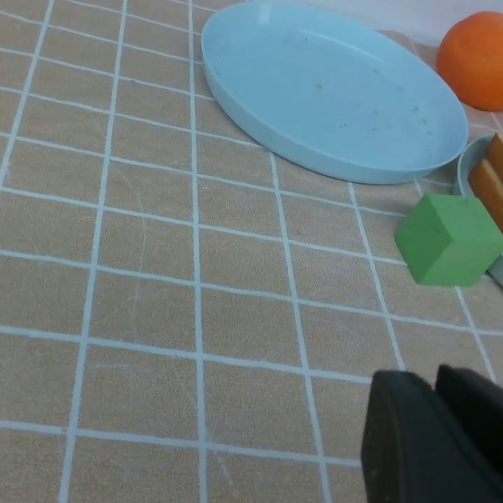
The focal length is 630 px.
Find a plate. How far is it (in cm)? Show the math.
Position in the image: (320, 86)
Endpoints: (202, 36), (459, 154)
Apparent span = √((459 - 202)² + (154 - 36)²) = 283 px
Real span ≈ 18.1 cm
Distance = focal length × real span / apparent span = 630 × 18.1 / 283 = 40.3 cm
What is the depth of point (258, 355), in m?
0.27
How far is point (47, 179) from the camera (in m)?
0.30
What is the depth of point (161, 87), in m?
0.39
